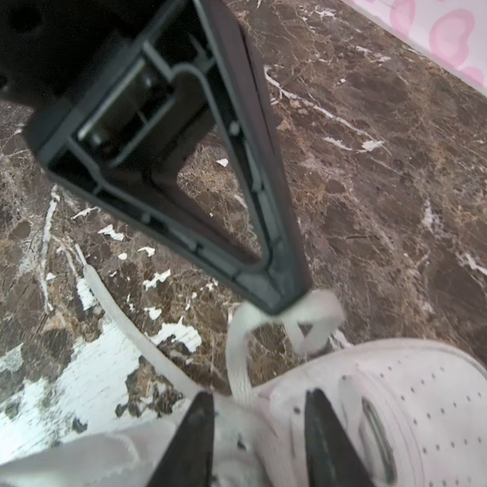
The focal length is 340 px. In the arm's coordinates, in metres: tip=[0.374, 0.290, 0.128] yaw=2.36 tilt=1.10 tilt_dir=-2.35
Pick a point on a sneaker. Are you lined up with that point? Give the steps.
Sneaker: at (416, 400)
Going straight down, the gripper lands at: (254, 424)
Gap right in the image ≈ 0.073 m
Gap up in the image ≈ 0.012 m
Image right, in the arm's axes = (cos(yaw), sin(yaw)) = (cos(2.36), sin(2.36)) = (-0.710, 0.704)
Image up, in the arm's axes = (-sin(yaw), cos(yaw)) = (-0.704, -0.710)
Move = gap right * image right + gap up * image up = 0.073 * (-0.710, 0.704) + 0.012 * (-0.704, -0.710) = (-0.060, 0.043) m
Goal = tip + move = (0.374, 0.290) + (-0.060, 0.043) = (0.314, 0.333) m
Length of the move = sqrt((-0.060)^2 + 0.043^2) = 0.074 m
Lined up (within 0.02 m)? 0.074 >= 0.02, so no
